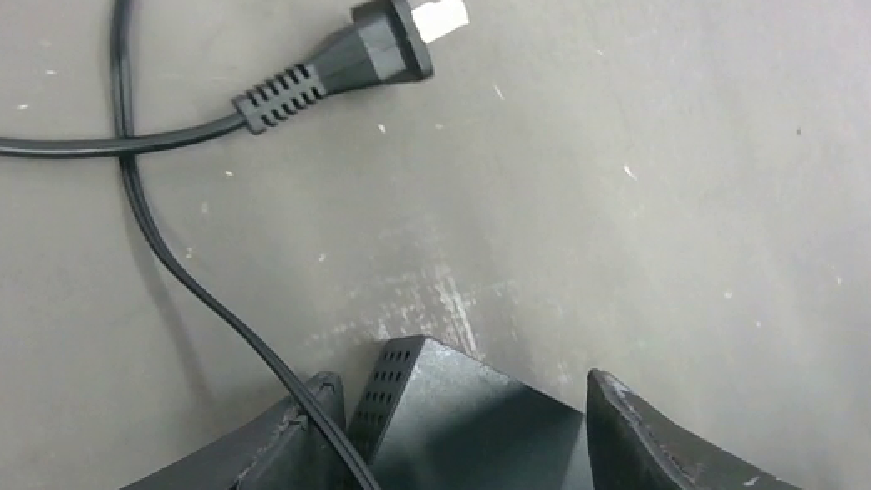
Prompt: Is the plug at (380,49) to your left, gripper-wise? Format: JSON
Response: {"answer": true}

Prompt: Give the along-axis distance from the fingertip plane to the plug at (380,49). (Unit: centimeters) Format: JSON
Response: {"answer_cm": 5.1}

